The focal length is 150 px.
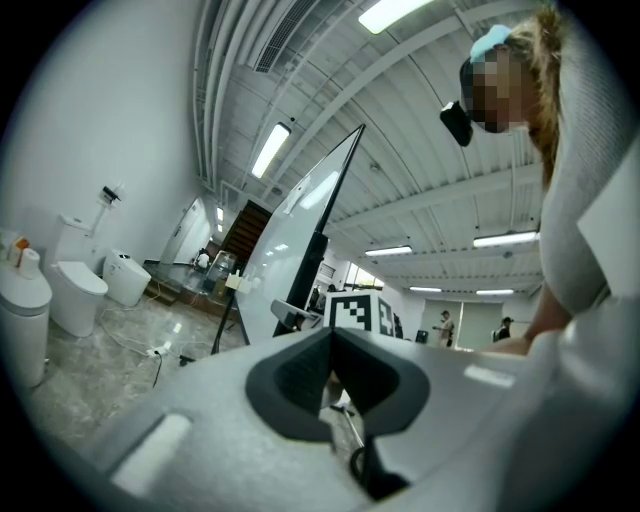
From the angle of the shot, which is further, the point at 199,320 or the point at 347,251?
the point at 347,251

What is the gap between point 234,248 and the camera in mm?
3872

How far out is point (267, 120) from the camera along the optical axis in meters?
1.445

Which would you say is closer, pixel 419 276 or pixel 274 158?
pixel 274 158

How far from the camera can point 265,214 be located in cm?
383.3

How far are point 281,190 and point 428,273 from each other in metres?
4.627

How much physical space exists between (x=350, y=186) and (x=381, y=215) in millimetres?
717

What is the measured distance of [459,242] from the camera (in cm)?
242.7

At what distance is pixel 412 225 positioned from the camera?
2580mm

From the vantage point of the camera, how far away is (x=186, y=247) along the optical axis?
143.88 inches

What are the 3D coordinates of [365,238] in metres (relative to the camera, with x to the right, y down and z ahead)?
(0.977, -0.369, 3.642)

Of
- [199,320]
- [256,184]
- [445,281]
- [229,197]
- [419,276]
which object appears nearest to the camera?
[199,320]

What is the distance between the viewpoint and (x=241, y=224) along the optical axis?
3840 millimetres

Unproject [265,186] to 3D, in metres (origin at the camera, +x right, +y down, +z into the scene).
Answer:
(-1.288, -1.430, 2.932)

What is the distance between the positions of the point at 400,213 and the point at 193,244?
5.797 metres

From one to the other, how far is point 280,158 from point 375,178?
4.940ft

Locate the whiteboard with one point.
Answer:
(300,230)

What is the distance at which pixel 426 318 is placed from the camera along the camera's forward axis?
4.725 meters
